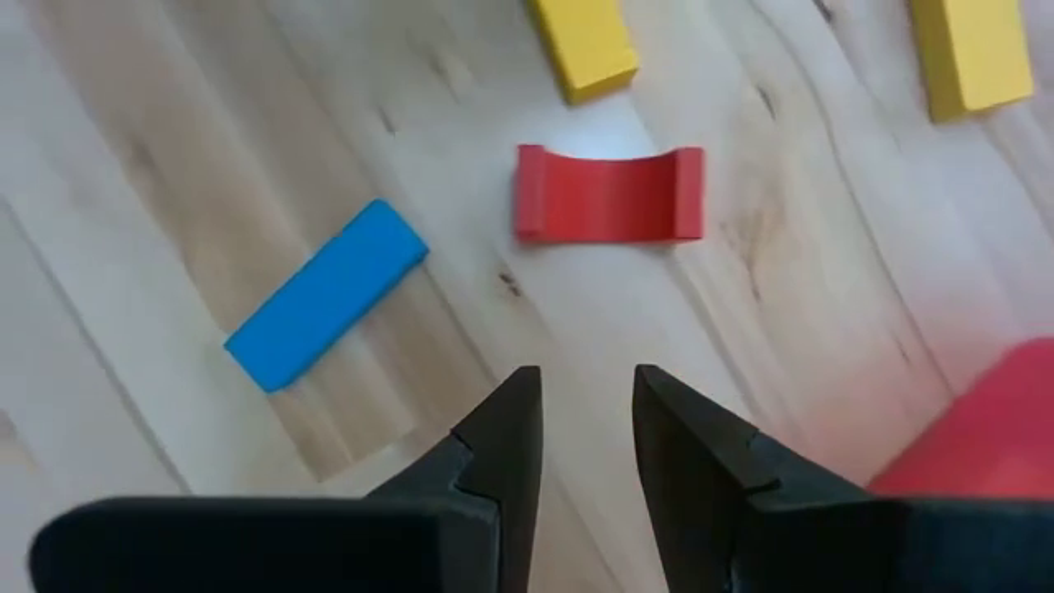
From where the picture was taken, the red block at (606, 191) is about 7.5 inches away.
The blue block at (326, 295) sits 7.3 inches from the camera.
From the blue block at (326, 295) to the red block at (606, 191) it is 4.1 inches.
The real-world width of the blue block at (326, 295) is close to 1.1 inches.
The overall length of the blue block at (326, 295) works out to 3.0 inches.
